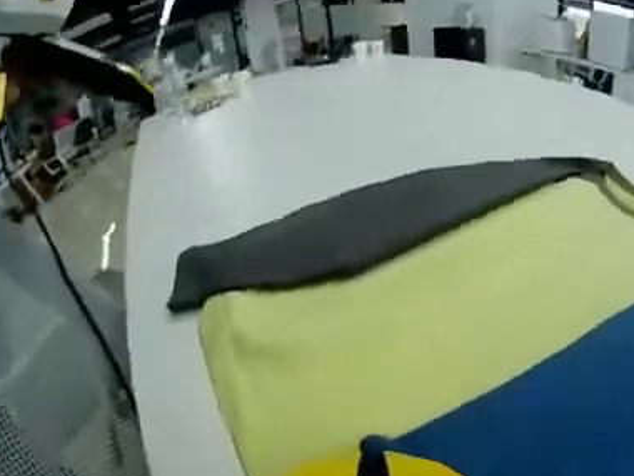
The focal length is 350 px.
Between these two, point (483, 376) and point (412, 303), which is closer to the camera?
point (483, 376)

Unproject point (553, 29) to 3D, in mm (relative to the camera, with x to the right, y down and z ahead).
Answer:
(1494, -1552, 1728)

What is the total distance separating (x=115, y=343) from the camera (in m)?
0.26

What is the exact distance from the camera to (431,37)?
2.71m

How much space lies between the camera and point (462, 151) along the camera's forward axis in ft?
1.32

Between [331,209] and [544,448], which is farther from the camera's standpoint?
[331,209]

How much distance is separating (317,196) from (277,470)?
26.9 centimetres

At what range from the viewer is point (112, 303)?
0.29 meters

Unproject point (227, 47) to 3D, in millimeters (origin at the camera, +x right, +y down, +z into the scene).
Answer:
(-1664, -3389, 5483)

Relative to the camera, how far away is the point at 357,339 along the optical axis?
0.639 feet

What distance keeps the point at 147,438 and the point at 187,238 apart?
0.716 feet

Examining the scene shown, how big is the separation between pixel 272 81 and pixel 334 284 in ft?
4.15

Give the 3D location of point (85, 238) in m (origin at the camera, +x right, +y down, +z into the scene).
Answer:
(-2.081, -0.100, 2.693)

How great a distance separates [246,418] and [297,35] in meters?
6.88

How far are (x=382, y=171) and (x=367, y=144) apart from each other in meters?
0.10

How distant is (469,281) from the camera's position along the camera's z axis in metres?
0.21

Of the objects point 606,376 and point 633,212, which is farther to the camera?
point 633,212

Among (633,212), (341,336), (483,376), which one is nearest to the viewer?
(483,376)

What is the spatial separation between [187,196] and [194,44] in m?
6.26

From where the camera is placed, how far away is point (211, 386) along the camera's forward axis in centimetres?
19.3

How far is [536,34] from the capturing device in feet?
6.24

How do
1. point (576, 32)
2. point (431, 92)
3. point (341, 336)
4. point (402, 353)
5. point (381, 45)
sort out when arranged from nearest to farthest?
point (402, 353) < point (341, 336) < point (431, 92) < point (381, 45) < point (576, 32)

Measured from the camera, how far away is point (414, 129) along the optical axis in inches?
19.40
